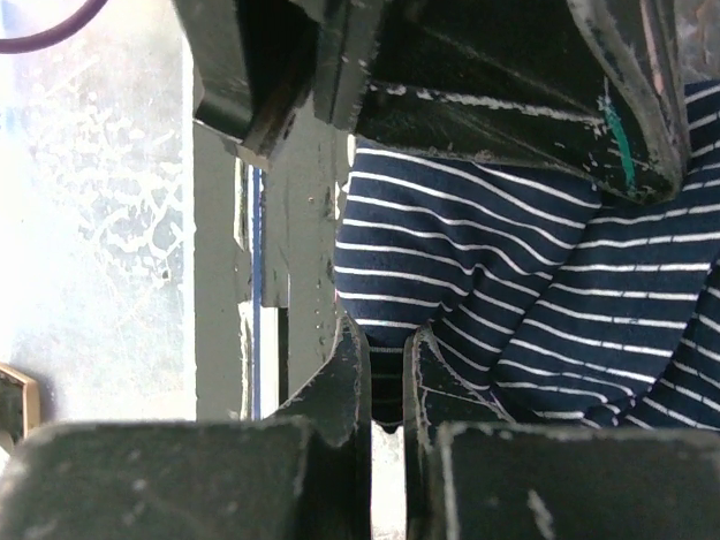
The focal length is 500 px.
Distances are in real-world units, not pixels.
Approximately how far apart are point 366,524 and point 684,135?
101 mm

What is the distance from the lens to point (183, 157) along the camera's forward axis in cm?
28.0

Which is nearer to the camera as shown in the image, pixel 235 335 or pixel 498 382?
pixel 498 382

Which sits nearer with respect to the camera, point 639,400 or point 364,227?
point 639,400

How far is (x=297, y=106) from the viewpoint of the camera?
10.3cm

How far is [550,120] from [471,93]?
0.065ft

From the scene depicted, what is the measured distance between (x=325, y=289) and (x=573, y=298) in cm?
11.0

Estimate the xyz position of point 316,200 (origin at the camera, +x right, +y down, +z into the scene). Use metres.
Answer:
(-0.018, -0.029, 0.214)

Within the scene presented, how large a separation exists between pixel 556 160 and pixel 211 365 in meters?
0.210

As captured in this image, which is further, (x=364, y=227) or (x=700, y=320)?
(x=364, y=227)

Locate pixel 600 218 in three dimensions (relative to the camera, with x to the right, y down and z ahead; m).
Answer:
(0.063, -0.014, 0.126)

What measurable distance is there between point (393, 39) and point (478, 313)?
0.076m

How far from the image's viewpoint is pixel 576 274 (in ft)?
0.420

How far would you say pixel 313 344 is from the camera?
0.218m

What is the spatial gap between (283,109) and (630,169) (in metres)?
0.076

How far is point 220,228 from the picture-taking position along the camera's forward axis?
257 millimetres

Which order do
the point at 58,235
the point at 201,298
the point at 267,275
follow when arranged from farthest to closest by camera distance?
1. the point at 58,235
2. the point at 201,298
3. the point at 267,275

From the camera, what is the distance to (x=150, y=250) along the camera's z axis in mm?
309

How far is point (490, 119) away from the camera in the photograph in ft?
0.364

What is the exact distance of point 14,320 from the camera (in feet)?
1.653

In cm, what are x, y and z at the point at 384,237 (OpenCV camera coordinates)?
(0.7, -0.9, 13.6)

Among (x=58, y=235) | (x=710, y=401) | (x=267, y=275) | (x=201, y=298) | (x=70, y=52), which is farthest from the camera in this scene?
(x=58, y=235)

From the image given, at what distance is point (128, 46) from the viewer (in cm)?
32.4
